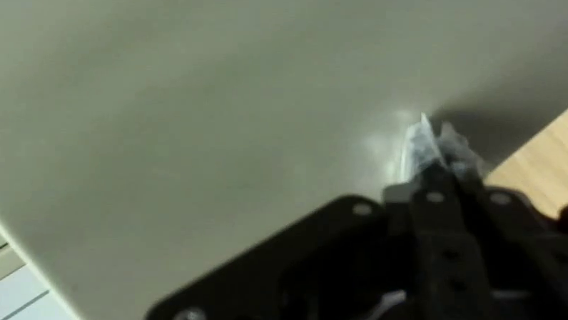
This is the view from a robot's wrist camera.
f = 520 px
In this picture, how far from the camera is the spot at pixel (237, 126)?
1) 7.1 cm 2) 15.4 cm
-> 2)
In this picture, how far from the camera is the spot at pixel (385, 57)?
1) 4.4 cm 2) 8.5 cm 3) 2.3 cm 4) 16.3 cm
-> 4)
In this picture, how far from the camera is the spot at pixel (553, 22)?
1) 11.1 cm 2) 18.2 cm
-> 2)
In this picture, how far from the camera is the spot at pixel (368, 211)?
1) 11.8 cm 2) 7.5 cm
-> 1)
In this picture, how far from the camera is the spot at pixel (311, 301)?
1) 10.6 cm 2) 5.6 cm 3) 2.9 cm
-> 1)
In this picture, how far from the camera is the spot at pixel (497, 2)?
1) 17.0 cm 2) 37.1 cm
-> 1)
